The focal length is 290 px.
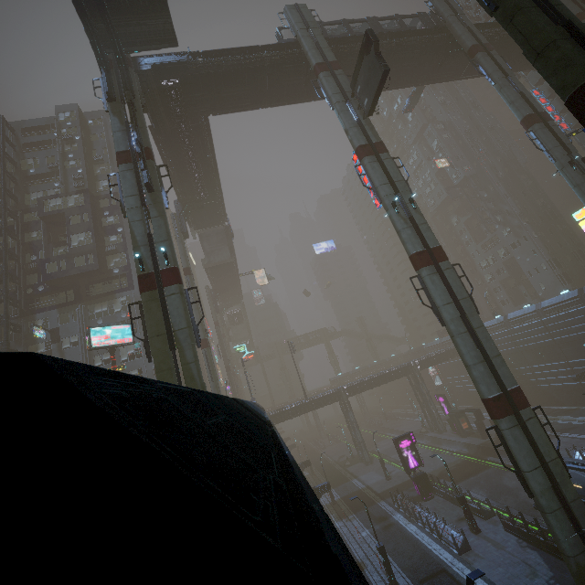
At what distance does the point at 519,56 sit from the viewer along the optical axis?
115 feet

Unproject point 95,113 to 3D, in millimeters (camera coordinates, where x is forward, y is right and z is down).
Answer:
(44625, -30052, -27263)

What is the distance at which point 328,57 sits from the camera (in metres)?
24.2

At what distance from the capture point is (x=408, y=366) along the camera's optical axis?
5053 cm

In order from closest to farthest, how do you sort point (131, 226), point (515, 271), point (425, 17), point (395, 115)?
point (131, 226) < point (425, 17) < point (515, 271) < point (395, 115)

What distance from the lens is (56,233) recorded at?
1524 inches

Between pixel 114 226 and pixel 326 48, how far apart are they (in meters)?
31.8

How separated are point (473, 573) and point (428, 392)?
42.8 metres

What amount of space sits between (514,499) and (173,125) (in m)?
47.3

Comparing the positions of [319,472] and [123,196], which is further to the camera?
[319,472]

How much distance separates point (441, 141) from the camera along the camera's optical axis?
204 feet

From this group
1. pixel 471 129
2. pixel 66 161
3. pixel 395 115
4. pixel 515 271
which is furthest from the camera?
pixel 395 115

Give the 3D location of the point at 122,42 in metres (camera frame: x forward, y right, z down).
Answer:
(21.23, -12.38, -18.15)

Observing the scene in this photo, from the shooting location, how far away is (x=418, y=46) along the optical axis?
97.1ft

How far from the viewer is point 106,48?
21.3 meters

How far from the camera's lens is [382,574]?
21.0 m

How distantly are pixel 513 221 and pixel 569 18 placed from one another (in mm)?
56178

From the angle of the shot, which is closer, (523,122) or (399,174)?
(399,174)

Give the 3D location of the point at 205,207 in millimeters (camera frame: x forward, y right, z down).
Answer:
(41250, -12311, -12053)

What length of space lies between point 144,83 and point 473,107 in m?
70.0

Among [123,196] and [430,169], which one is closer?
[123,196]

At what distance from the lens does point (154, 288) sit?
622 inches

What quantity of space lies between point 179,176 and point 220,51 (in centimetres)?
1406
